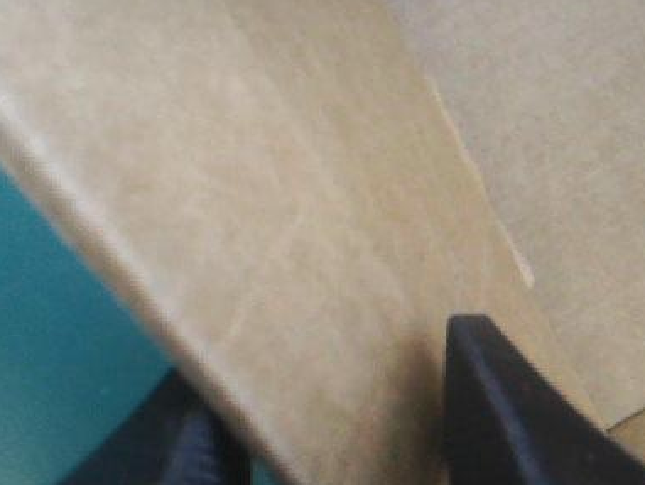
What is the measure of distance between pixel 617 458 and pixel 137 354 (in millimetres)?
225

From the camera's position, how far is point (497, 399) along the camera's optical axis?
0.09 meters

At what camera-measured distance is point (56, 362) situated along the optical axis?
28.6 centimetres

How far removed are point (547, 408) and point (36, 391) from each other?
230mm

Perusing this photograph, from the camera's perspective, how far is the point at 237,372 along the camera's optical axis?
0.299 feet

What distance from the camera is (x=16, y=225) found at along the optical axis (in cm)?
28.5

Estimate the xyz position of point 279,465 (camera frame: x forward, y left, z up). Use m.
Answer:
(0.095, 0.005, -0.024)

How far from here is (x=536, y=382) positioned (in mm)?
96

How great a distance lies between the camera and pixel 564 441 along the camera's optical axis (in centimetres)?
8.4

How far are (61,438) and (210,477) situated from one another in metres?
0.21

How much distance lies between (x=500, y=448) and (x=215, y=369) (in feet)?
0.10

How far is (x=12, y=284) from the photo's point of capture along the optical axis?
28.6 centimetres

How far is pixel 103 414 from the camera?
0.942 feet

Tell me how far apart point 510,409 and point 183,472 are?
3.4cm

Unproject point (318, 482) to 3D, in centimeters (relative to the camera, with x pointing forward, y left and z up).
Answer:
(9.8, 0.0, -2.7)

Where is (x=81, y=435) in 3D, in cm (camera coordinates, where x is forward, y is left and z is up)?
(28.7, 7.9, -6.3)

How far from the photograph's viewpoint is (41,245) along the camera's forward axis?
0.937 feet
